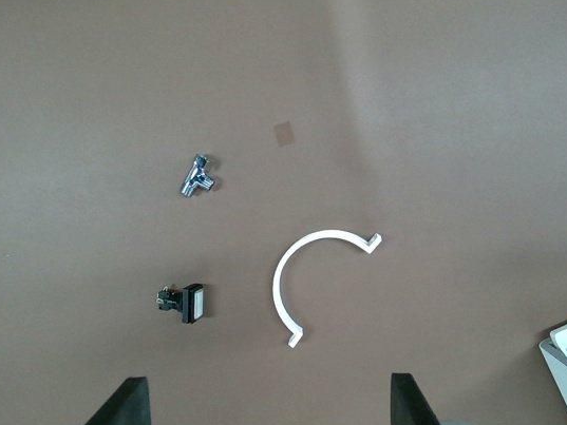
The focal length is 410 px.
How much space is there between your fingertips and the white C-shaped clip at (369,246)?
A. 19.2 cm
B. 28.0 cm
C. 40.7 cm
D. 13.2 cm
C
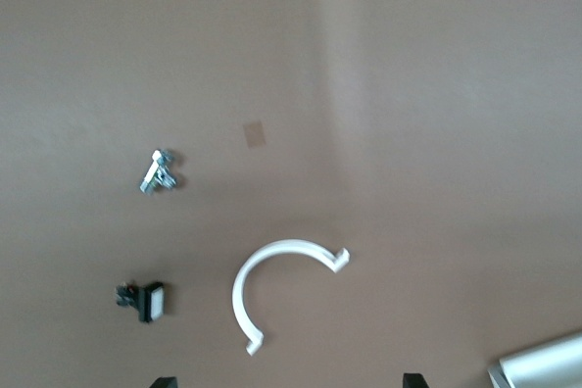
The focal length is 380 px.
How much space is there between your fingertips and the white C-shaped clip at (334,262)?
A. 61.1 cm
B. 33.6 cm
B
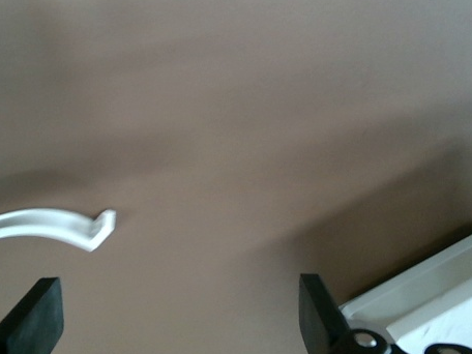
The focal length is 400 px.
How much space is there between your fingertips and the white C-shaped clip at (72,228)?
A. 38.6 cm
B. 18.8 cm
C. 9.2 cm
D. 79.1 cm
B
